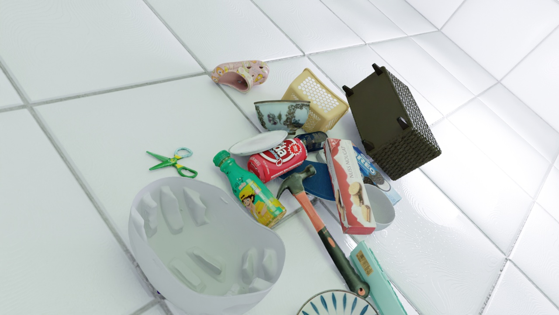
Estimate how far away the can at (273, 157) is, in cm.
99.2
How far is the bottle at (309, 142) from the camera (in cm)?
114.9
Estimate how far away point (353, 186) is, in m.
0.984
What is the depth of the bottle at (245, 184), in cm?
93.4
